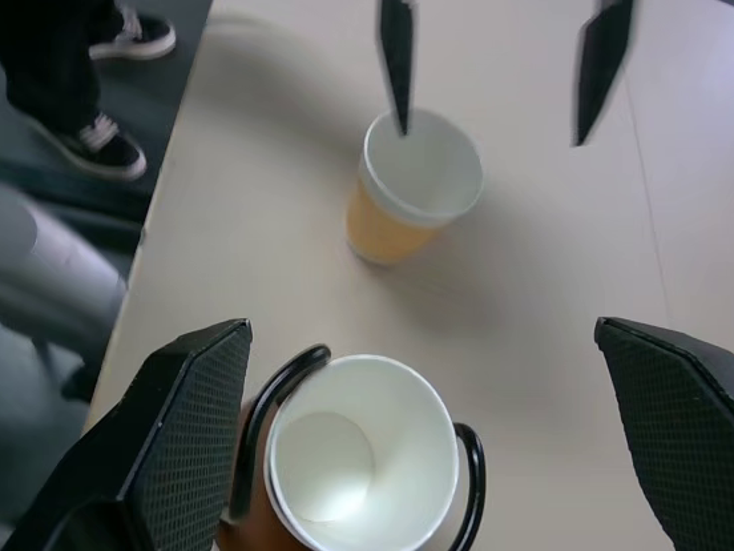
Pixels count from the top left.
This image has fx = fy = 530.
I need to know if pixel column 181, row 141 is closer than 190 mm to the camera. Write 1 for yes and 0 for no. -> 0
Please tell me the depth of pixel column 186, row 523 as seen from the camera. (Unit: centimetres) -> 6.9 cm.
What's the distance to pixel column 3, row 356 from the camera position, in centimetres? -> 90.0 cm.
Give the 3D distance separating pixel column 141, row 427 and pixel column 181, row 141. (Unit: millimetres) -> 320 mm.
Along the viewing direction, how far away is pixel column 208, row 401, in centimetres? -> 7.9 cm.
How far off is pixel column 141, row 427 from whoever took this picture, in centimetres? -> 6.4 cm.
